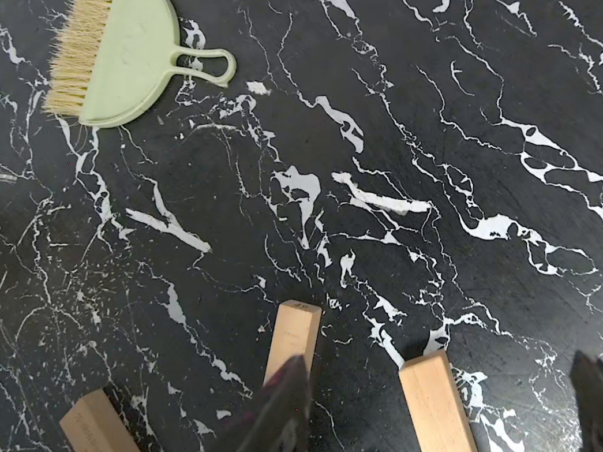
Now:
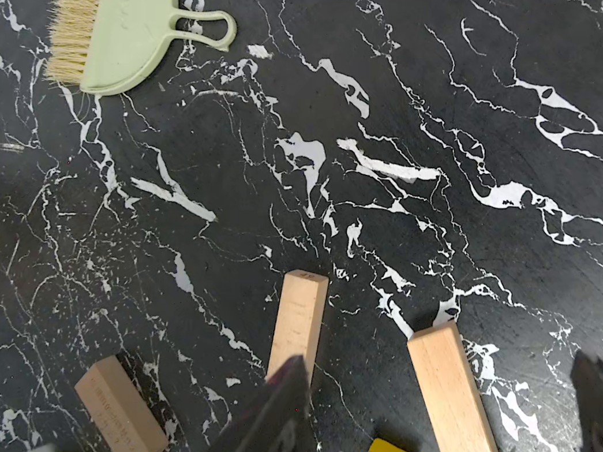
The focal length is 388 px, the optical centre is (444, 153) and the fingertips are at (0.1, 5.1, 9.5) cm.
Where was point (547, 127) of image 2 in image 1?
[531, 163]
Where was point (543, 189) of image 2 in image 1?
[528, 221]
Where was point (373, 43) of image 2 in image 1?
[367, 82]
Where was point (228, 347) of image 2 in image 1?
[220, 378]
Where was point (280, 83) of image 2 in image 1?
[277, 118]
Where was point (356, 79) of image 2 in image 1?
[351, 115]
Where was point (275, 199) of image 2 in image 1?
[270, 230]
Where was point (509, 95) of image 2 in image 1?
[495, 133]
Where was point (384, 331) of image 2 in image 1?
[376, 361]
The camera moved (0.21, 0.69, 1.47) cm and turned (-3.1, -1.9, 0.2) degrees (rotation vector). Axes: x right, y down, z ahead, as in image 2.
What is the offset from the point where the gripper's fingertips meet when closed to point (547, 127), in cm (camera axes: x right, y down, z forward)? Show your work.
Same point in image 1: (531, 163)
Lens distortion: small, but non-square pixels can throw off triangulation
Depth by eye ≈ 23.8 cm
Right of the camera = (x - centre x) · depth / focal length = (547 - 444) · 23.8 / 388 = 6.3 cm
Down from the camera = (y - centre y) · depth / focal length = (127 - 153) · 23.8 / 388 = -1.6 cm
Offset = (right, down, depth) - fingertips = (6.3, -1.6, 23.8) - (0.1, 5.1, 9.5) = (6.2, -6.7, 14.3) cm
If I closed now, would that point be between the fingertips? no
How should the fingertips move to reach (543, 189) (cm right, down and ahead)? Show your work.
Same point in image 1: (528, 221)
Lens distortion: small, but non-square pixels can throw off triangulation
Depth by eye ≈ 23.7 cm
Right of the camera ≈ 6.1 cm
Down from the camera ≈ 2.0 cm
Offset = (right, down, depth) - fingertips = (6.1, 2.0, 23.7) - (0.1, 5.1, 9.5) = (6.0, -3.1, 14.2) cm
If I closed now, would that point be between the fingertips? no
